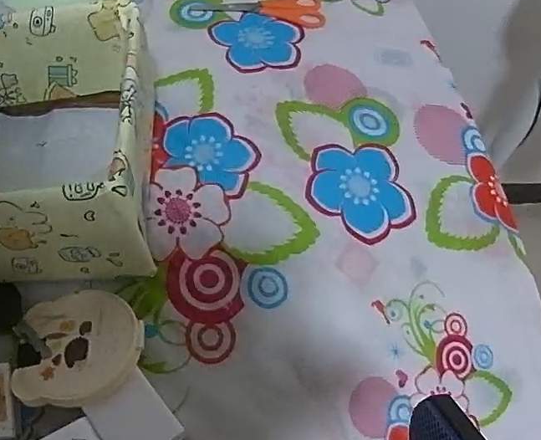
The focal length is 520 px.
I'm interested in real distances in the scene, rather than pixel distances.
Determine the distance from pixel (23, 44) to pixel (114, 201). ~163 millimeters.
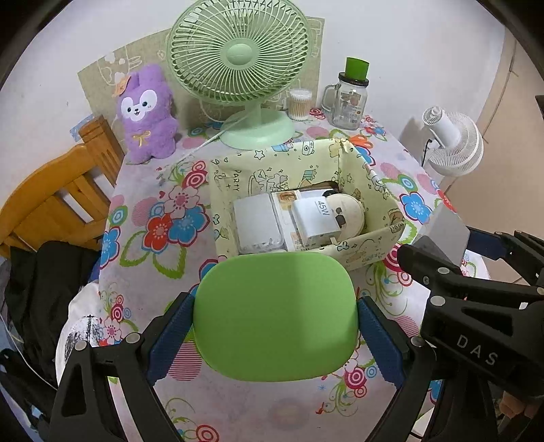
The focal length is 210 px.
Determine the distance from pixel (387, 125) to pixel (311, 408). ~872 millimeters.
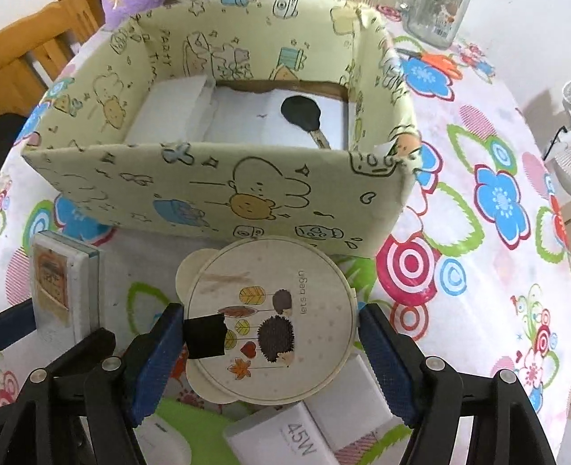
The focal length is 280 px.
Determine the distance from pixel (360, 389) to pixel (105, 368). ~122 millimeters.
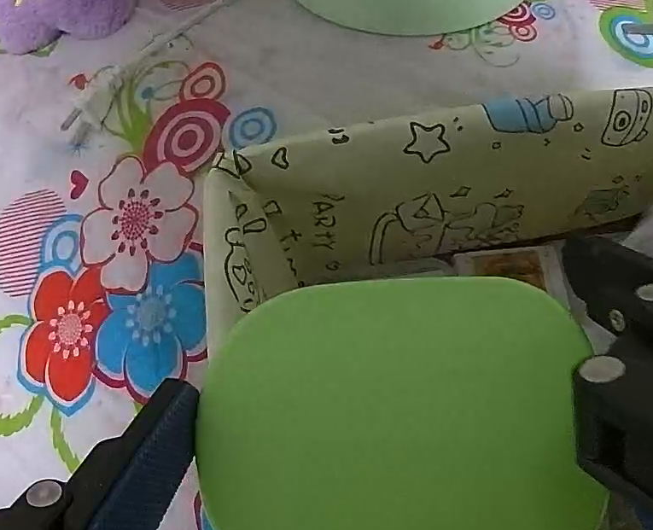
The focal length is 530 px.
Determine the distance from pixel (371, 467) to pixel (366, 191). ~87 millimeters.
